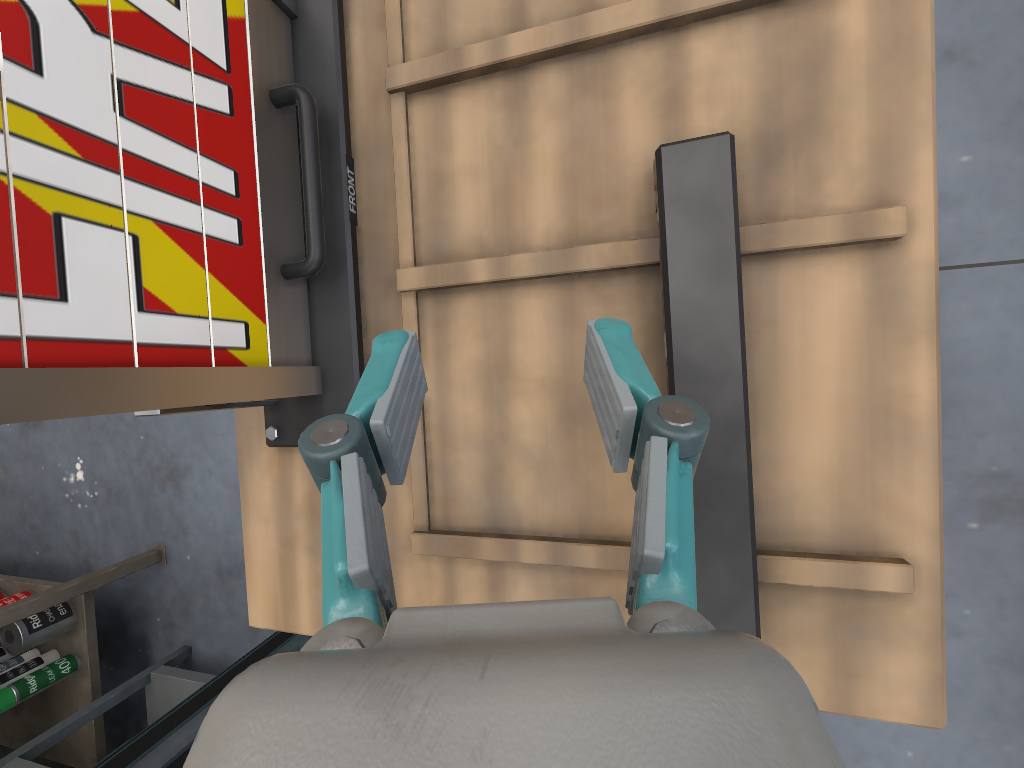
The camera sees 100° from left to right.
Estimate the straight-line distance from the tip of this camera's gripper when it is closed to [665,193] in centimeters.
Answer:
16.8

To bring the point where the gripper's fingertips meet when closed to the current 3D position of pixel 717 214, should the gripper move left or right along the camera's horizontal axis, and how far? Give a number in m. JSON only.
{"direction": "right", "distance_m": 0.112}

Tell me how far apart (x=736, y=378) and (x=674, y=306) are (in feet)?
0.166

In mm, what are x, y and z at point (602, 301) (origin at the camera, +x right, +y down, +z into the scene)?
(58, -53, 278)

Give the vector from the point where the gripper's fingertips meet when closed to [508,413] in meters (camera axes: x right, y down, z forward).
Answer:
(0.000, 0.023, 0.163)

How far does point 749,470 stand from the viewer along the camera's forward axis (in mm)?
233

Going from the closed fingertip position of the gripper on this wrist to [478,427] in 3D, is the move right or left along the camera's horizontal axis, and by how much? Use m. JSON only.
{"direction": "left", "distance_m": 0.021}

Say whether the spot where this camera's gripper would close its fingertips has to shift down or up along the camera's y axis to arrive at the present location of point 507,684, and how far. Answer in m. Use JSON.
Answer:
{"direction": "down", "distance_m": 0.036}

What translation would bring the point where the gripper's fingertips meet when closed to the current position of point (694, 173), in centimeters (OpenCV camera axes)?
(10.1, -11.1, 9.6)

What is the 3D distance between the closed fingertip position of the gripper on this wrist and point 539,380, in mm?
157

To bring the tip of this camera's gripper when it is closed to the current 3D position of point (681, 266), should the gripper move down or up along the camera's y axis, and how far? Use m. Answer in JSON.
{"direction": "up", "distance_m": 0.062}

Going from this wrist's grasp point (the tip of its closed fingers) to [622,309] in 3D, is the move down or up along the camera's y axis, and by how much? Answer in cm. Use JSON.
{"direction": "up", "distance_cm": 4.5}

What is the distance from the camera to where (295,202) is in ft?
1.039

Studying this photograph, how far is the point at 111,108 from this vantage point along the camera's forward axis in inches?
8.13

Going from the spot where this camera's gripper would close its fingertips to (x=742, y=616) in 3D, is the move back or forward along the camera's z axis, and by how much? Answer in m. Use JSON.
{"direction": "forward", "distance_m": 0.099}

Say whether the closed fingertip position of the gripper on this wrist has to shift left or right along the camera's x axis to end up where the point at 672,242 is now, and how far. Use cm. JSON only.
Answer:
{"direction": "right", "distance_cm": 9.1}

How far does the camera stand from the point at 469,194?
0.300 meters

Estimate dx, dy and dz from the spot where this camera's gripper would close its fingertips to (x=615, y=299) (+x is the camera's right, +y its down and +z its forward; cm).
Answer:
(6.8, -5.2, 14.0)

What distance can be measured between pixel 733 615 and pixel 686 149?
10.03 inches

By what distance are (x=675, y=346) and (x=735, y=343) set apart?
0.030 meters
